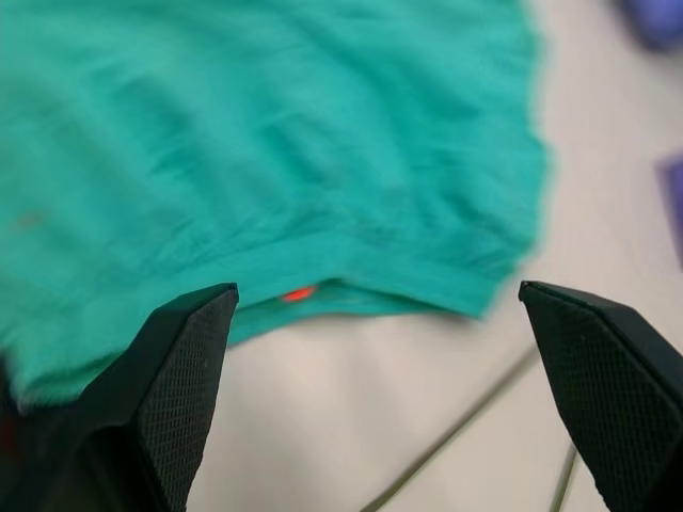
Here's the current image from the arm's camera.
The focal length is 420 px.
> Roughly how far is the spot at (387, 90) from the spot at (466, 248) in the actual scene? Answer in mm. Return JSON.
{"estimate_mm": 105}
> distance camera the spot at (144, 255)
Answer in mm. Return JSON.
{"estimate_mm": 170}
> Which one is less deep in the scene, the spot at (578, 328) or the spot at (666, 221)? Return JSON.
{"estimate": "spot at (578, 328)"}
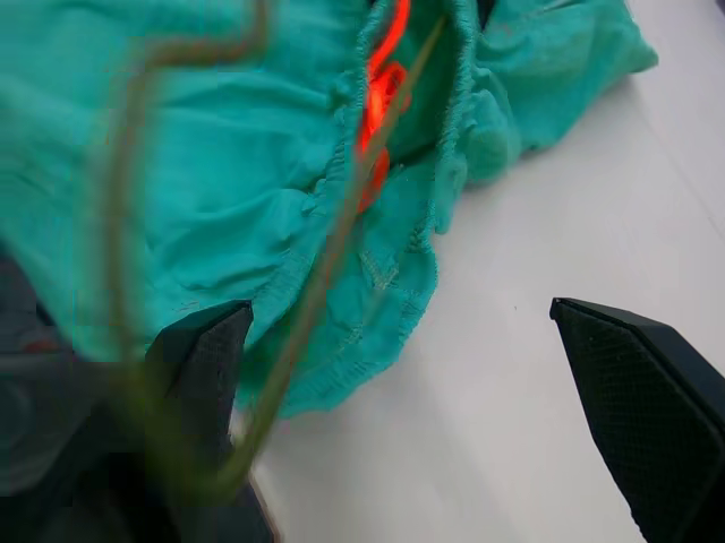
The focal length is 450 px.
> Roughly how far is the spot at (182, 253) from the spot at (631, 466) in the actual scene? Answer in mm. Return JSON.
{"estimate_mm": 161}
> distance camera the spot at (344, 325)
Answer in mm. Return JSON.
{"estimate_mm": 176}
> Which one is less deep in the scene, the spot at (455, 371) or the spot at (532, 151)? Return JSON.
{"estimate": "spot at (455, 371)"}
